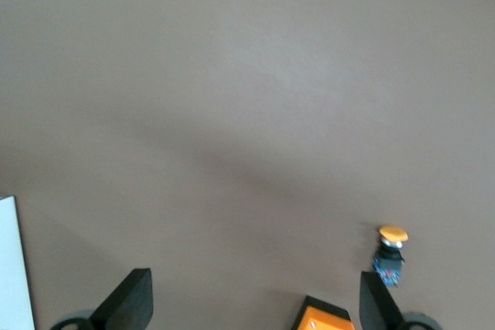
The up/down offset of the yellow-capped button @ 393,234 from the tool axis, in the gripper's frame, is 9.9 cm down.
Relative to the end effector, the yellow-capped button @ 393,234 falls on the right.
